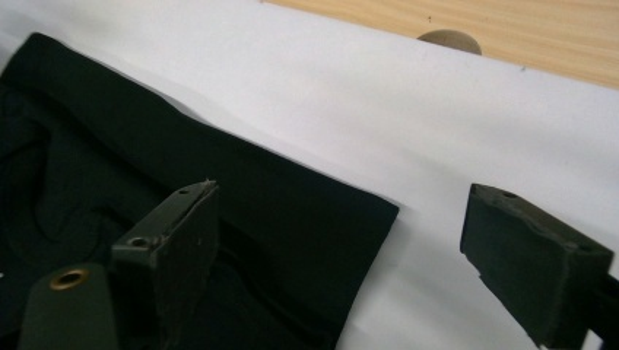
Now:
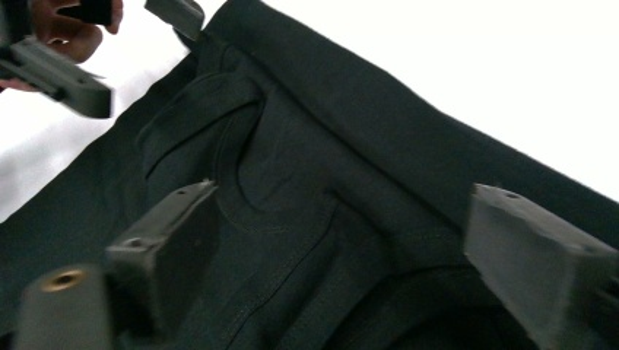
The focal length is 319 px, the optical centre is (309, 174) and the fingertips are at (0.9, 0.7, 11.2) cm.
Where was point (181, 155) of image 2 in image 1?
out of view
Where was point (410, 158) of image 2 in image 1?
[182, 167]
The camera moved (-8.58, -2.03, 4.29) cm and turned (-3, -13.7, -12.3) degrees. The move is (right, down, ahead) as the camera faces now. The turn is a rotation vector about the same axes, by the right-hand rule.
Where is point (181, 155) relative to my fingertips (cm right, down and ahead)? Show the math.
In image 1: out of view, so can't triangulate
Estimated depth: about 22.9 cm
Right of the camera = (x - centre x) * depth / focal length = (181 - 309) * 22.9 / 319 = -9.2 cm
Down from the camera = (y - centre y) * depth / focal length = (155 - 174) * 22.9 / 319 = -1.4 cm
Offset = (right, down, depth) - fingertips = (-9.2, -1.4, 22.9) - (0.9, 0.7, 11.2) = (-10.1, -2.1, 11.7) cm
Would the fingertips close on that exact spot? no
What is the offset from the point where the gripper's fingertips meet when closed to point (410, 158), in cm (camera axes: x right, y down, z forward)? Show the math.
In image 1: (182, 167)
Lens distortion: small
With the camera's turn undone = (182, 167) rotated by (3, 13.7, 12.3) degrees = (269, 134)
Disparity in x = 269 - 410 = -141 px
Pixels from centre = 269 - 309 = -40 px
Depth = (focal length * move right - pixels from centre * move ahead) / disparity = (319 * (-8.58) - (-40) * 4.29) / (-141) = (-2737.02 - (-171.6)) / (-141) = -2565.42 / (-141) = 18.2 cm
Right of the camera = (x - centre x) * depth / focal length = (410 - 309) * 18.2 / 319 = 5.8 cm
Down from the camera = (y - centre y) * depth / focal length = (158 - 174) * 18.2 / 319 = -0.9 cm
Offset = (right, down, depth) - fingertips = (5.8, -0.9, 18.2) - (0.9, 0.7, 11.2) = (4.9, -1.6, 7.0) cm
Would the fingertips close on that exact spot? no
